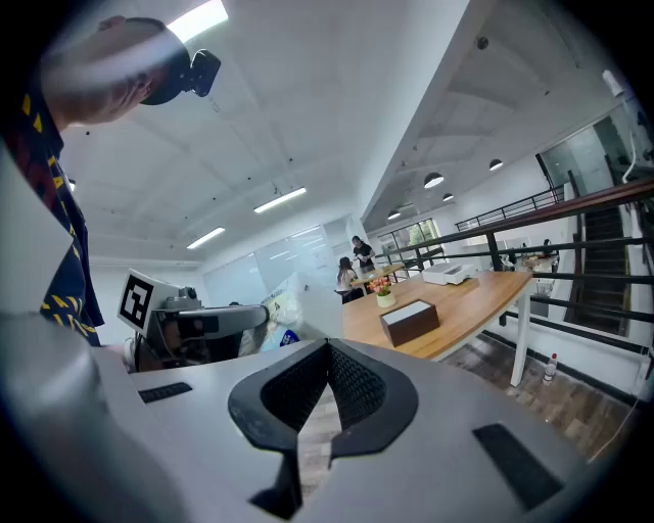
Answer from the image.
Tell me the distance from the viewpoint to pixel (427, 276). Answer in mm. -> ~1010 millimetres
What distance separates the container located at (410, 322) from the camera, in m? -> ~0.499 metres
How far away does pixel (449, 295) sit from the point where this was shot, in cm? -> ~68.1 centimetres
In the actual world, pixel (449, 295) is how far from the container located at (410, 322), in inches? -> ~15.3 inches
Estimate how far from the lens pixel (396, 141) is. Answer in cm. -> ~141.0 centimetres
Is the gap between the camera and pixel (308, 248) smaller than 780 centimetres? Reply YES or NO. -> YES
